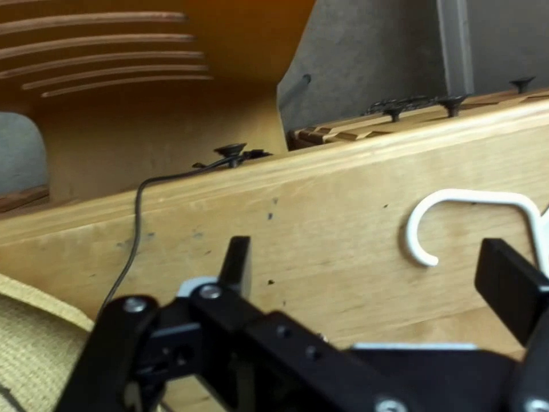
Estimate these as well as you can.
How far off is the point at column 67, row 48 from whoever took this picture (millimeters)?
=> Measured from the camera, the point at column 67, row 48 is 387 mm away.
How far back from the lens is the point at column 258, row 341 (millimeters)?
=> From where the picture was taken, the point at column 258, row 341 is about 88 mm away.
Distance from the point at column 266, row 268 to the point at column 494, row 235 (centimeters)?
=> From the point at column 494, row 235 to the point at column 266, row 268 it is 17.9 cm.
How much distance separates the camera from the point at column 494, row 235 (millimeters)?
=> The point at column 494, row 235 appears at a camera distance of 323 mm.
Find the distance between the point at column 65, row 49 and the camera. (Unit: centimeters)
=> The point at column 65, row 49 lies at roughly 39.0 cm from the camera.
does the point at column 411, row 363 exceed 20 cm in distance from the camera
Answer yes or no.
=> No
